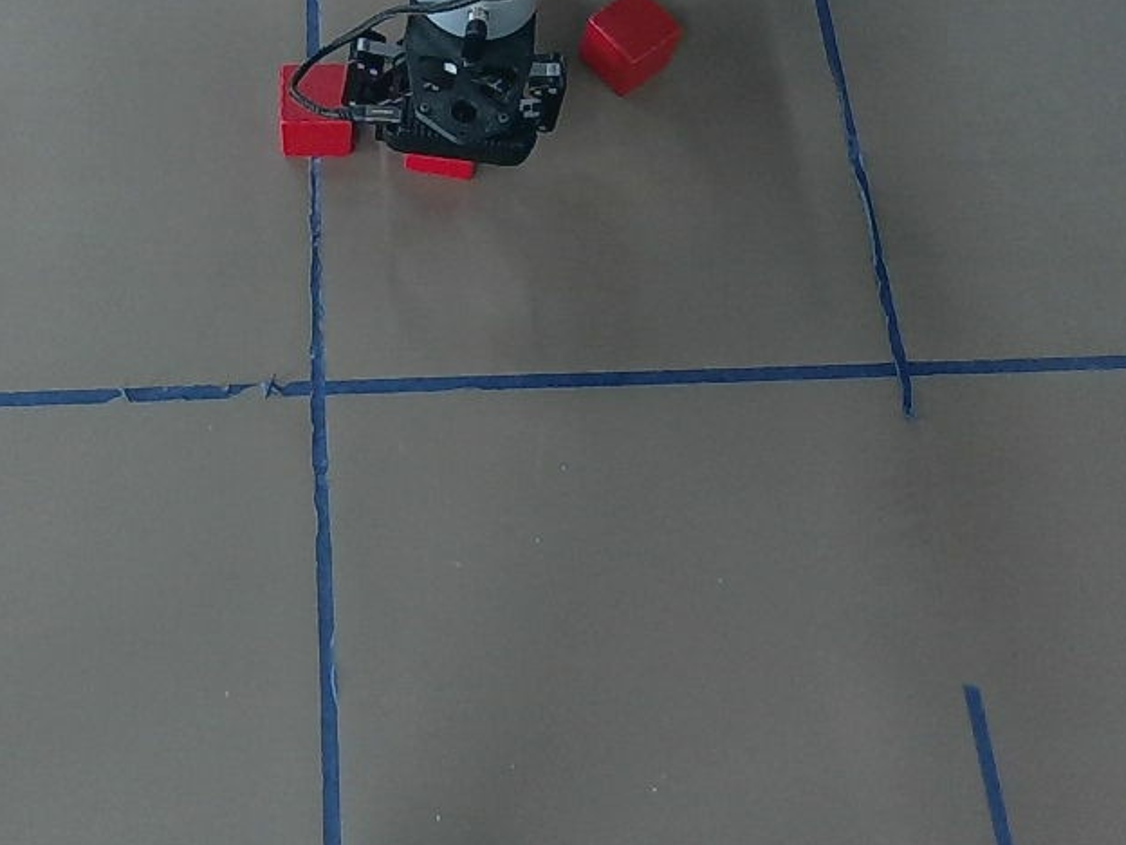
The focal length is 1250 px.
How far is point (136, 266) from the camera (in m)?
0.863
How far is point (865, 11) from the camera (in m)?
0.975
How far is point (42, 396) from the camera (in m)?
0.824
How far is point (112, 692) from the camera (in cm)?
75.1
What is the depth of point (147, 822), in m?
0.724
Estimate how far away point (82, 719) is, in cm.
74.9
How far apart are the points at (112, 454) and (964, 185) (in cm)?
63.9
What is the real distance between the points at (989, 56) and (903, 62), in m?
0.070
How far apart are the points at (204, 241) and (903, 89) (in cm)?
54.1
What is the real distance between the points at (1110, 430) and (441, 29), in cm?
53.8
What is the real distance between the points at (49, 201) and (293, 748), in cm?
40.3
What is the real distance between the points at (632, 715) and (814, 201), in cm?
38.8
